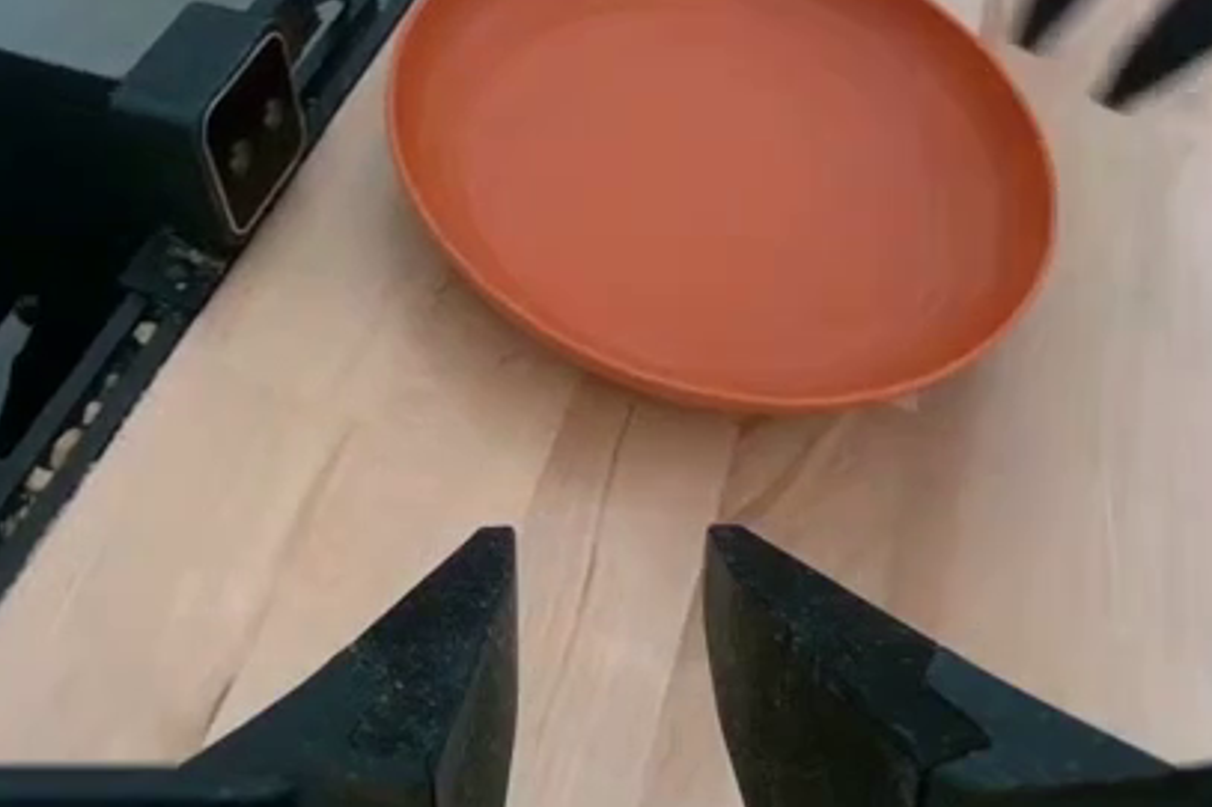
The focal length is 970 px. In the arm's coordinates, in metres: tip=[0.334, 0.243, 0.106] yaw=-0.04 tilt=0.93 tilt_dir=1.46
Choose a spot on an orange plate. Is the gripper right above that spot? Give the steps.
Orange plate: pixel (716, 123)
Spot straight below the gripper: (530, 770)
Offset right in the image ≈ 0.056 m
Offset up in the image ≈ 0.193 m
Image right, in the arm's axes = (cos(yaw), sin(yaw)) = (cos(-0.04), sin(-0.04)) = (0.999, -0.040)
Image up, in the arm's axes = (-sin(yaw), cos(yaw)) = (0.040, 0.999)
Move = offset right · image right + offset up · image up = 0.056 · (0.999, -0.040) + 0.193 · (0.040, 0.999) = (0.064, 0.191) m
New position = tip + move = (0.334, 0.243) + (0.064, 0.191) = (0.398, 0.434) m
Length of the move = √(0.064² + 0.191²) = 0.201 m
Lined up (within 0.02 m)? 0.201 ≥ 0.02, so no
